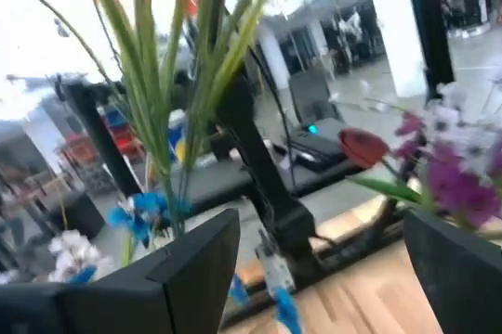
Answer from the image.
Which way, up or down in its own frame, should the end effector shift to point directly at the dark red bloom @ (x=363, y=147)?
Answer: down
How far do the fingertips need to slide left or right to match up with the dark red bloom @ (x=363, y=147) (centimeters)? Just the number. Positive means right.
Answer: 5.4
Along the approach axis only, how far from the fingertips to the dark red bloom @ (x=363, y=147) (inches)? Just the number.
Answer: 7.1
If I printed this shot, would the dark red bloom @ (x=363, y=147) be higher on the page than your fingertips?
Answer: yes
